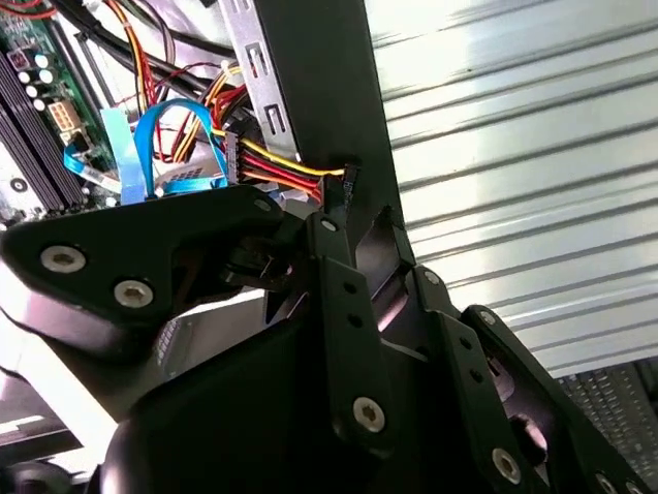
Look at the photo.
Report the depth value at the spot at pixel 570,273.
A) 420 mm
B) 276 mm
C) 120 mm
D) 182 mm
A
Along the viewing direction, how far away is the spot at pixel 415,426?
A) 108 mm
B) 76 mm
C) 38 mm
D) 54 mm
B
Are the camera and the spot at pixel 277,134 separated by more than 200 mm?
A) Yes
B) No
B
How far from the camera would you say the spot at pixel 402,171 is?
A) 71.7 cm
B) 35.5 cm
B
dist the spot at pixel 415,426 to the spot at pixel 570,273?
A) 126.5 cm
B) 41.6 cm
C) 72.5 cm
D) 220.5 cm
B
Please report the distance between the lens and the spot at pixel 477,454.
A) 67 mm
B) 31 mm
A
